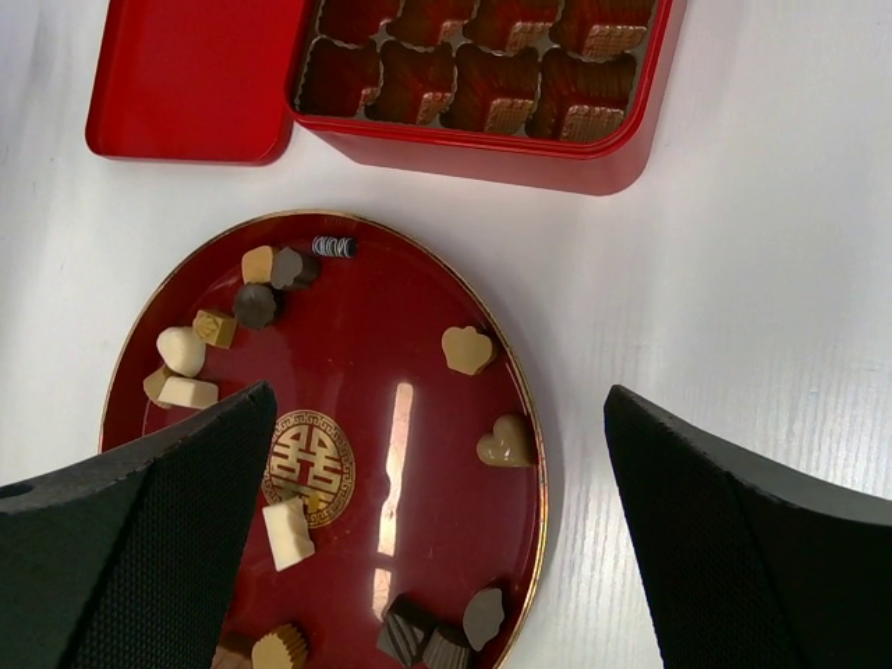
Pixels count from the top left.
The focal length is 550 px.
**To find the gold emblem in a copy of this photo rotated 180 degrees, should you look on the left or right?**
right

**Suppose the gold emblem gets bumped leftward in the photo. Does that move it toward the centre?**
no

